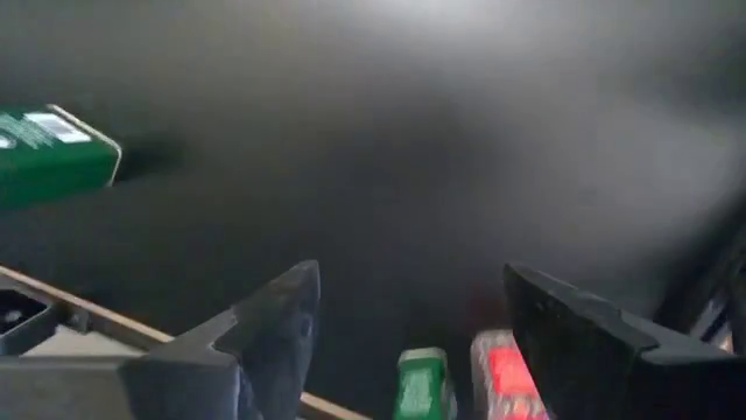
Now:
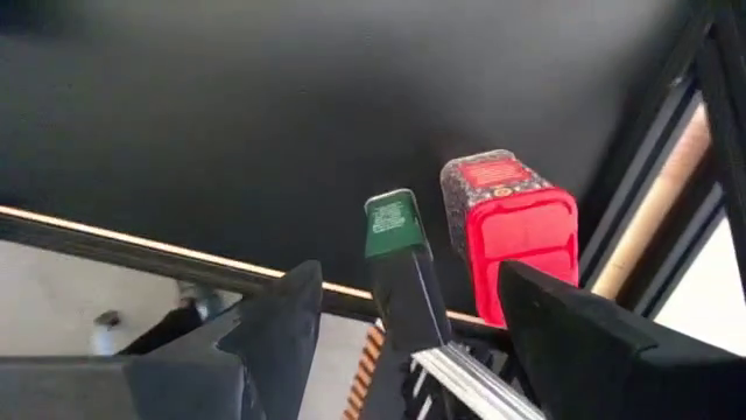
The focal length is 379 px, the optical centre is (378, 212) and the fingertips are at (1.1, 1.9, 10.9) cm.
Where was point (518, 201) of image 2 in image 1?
out of view
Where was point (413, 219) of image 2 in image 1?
[440, 398]
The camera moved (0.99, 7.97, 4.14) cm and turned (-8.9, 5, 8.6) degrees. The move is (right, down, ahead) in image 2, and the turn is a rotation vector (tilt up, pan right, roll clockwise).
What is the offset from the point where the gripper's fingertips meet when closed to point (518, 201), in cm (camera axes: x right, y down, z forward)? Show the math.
Same point in image 1: out of view, so can't triangulate
Estimated depth ≈ 16.4 cm
Right of the camera = (x − centre x) × depth ÷ focal length = (518 − 378) × 16.4 ÷ 379 = 6.1 cm
Down from the camera = (y − centre y) × depth ÷ focal length = (201 − 212) × 16.4 ÷ 379 = -0.5 cm
From the fingertips = (right, down, depth) − fingertips = (6.1, -0.5, 16.4) − (1.1, 1.9, 10.9) = (5.0, -2.4, 5.5) cm
Between the fingers? no
